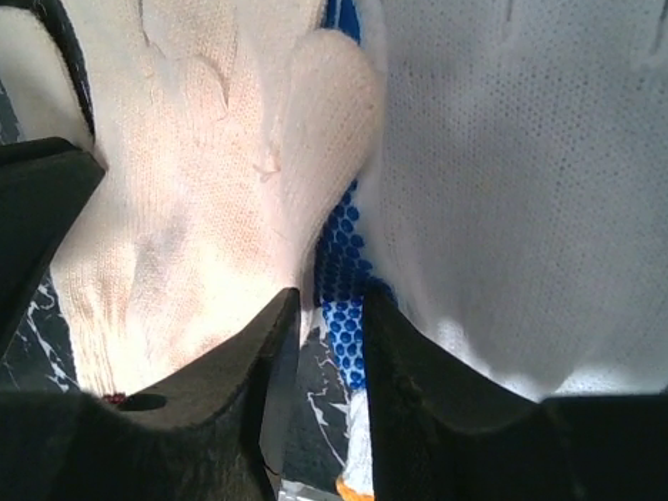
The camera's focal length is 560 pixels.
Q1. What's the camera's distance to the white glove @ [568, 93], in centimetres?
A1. 11.0 centimetres.

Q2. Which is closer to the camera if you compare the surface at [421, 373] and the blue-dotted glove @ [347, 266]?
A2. The surface at [421, 373].

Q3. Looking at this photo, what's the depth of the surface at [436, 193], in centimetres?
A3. 13.3 centimetres.

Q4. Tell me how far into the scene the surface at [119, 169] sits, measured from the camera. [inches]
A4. 7.0 inches.

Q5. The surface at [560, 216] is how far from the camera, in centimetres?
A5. 12.1 centimetres.

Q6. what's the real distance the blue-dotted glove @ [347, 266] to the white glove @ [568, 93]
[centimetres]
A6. 6.7 centimetres.

